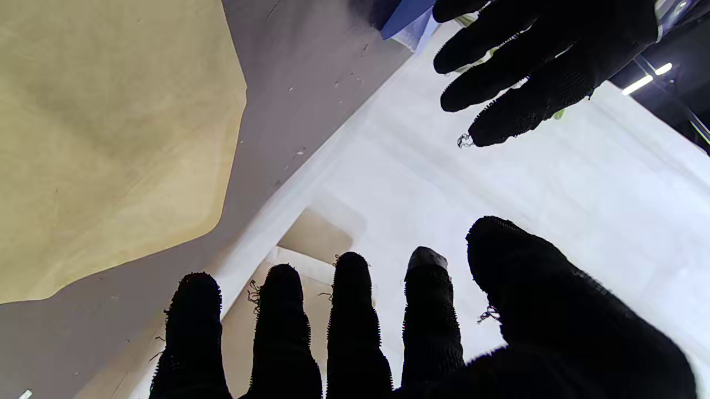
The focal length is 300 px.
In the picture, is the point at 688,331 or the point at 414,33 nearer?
the point at 414,33

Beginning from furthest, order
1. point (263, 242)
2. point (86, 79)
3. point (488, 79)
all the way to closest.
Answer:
point (263, 242)
point (488, 79)
point (86, 79)

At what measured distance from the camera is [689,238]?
758mm

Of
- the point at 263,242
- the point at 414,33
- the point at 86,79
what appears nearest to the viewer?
the point at 86,79

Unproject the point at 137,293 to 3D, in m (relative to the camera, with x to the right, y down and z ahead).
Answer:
(-0.211, 0.094, 0.299)

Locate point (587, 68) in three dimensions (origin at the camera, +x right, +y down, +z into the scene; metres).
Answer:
(0.113, -0.062, 0.143)

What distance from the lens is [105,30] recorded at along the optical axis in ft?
0.332

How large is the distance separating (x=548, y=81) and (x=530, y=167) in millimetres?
675

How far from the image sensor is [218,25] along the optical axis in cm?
14.3

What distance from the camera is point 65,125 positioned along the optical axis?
0.368 ft

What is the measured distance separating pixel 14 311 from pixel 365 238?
1.591 ft

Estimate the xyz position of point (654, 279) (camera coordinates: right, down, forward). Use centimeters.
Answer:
(70.1, 18.5, 68.5)

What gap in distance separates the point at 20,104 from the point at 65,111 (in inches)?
0.57

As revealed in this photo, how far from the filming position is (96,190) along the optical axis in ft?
0.489

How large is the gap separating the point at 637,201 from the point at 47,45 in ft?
3.487

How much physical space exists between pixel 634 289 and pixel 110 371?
1001 mm

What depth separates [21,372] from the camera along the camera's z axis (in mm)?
214

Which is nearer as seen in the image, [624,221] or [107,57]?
[107,57]

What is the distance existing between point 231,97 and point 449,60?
145 mm

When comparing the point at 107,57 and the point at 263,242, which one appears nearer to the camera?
the point at 107,57

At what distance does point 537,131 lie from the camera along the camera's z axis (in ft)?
2.541

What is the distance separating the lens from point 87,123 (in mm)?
119

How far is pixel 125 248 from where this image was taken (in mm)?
212
